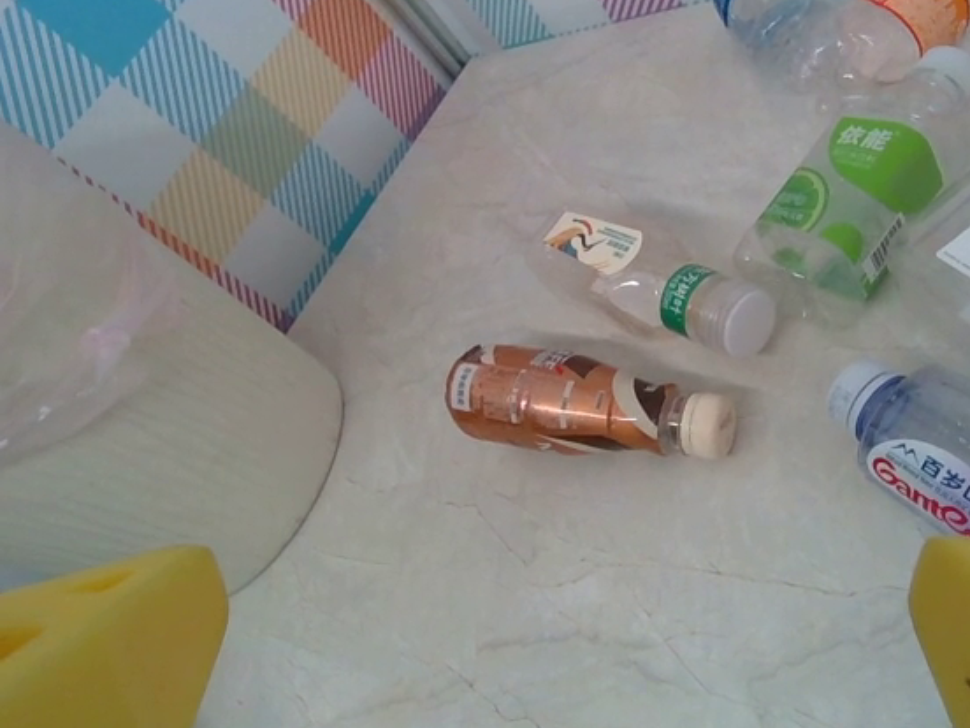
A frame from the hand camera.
Sweeping the gripper from the image's left edge toward its right edge, which object does it meet first, the copper bottle at x=589, y=400 or the green-labelled bottle at x=840, y=196?
The copper bottle
If x runs from the photo's left edge rightward, is the copper bottle at x=589, y=400's x minus the green-labelled bottle at x=840, y=196's x positive?
No
